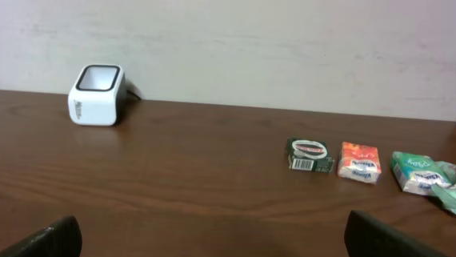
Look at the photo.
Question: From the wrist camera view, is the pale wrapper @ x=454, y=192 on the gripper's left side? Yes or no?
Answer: no

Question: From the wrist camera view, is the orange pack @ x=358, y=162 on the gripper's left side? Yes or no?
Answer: no

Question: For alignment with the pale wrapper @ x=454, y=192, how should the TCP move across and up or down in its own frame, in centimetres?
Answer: right: 32.7, down: 13.1

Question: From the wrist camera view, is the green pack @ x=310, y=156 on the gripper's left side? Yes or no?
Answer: no

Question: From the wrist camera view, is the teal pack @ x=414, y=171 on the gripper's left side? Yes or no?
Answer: no

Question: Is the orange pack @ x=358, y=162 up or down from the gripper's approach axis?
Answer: down

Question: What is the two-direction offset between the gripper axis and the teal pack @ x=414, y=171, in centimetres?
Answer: right: 29.5, down: 11.9

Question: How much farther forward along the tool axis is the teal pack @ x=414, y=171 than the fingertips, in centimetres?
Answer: 24.9

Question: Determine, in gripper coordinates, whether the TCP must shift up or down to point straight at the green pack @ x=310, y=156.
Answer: down

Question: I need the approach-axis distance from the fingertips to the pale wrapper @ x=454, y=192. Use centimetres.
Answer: 21.5

